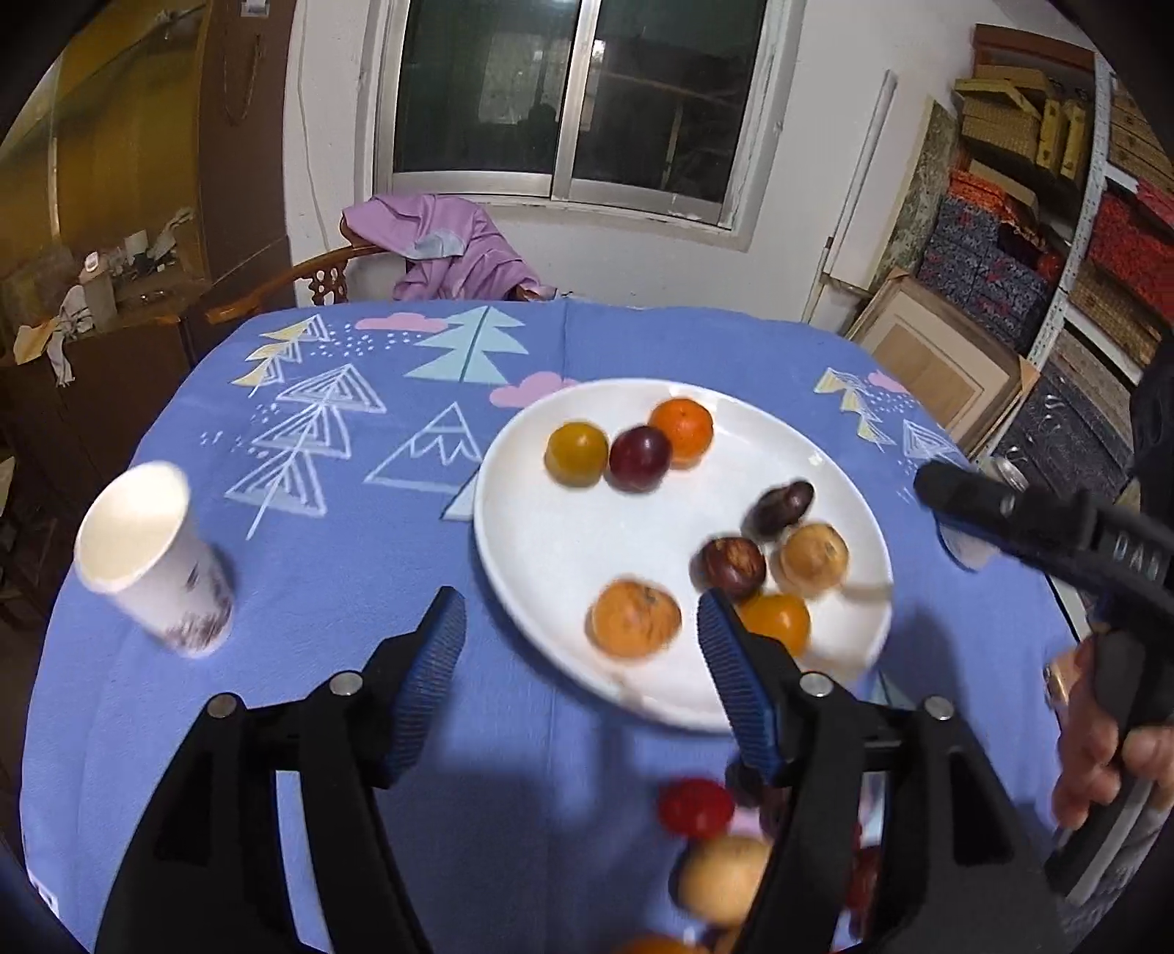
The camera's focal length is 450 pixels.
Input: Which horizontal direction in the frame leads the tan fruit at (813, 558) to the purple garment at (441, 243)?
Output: Left.
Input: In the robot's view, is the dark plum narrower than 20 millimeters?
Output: Nope.
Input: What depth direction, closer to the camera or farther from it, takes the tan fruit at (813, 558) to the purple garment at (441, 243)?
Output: Farther.
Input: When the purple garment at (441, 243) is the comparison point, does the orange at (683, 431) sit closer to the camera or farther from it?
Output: Closer.
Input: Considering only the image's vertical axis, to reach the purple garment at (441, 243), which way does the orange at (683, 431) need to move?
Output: Up.
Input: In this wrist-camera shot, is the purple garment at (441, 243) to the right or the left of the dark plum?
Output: Left.
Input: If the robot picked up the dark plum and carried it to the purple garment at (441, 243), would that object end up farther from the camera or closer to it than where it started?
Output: Farther.
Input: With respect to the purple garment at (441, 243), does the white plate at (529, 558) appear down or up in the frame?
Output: Down.
